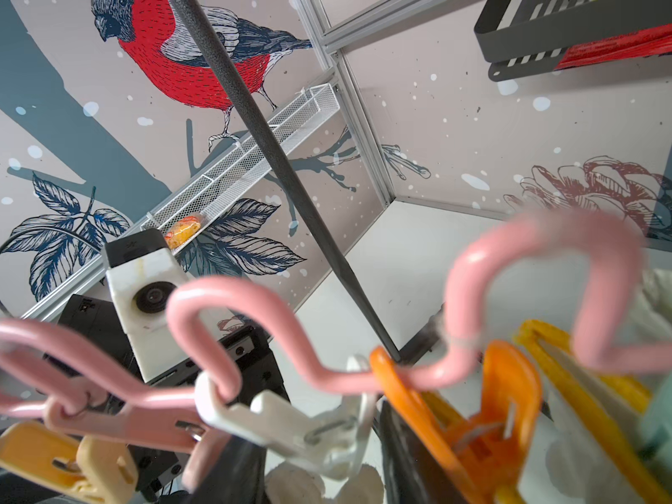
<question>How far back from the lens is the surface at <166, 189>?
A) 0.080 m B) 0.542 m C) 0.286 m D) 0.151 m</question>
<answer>B)</answer>
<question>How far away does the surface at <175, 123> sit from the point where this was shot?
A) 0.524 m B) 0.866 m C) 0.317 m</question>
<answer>A)</answer>
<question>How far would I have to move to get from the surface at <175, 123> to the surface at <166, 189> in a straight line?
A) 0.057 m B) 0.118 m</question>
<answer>B)</answer>
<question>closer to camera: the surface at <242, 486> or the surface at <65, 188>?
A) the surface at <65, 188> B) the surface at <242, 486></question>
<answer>B)</answer>
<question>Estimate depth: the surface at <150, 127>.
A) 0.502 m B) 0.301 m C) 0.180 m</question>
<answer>A)</answer>
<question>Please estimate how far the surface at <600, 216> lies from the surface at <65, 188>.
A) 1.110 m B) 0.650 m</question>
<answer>B)</answer>
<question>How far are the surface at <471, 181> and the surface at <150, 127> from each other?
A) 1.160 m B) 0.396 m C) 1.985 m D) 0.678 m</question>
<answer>D)</answer>
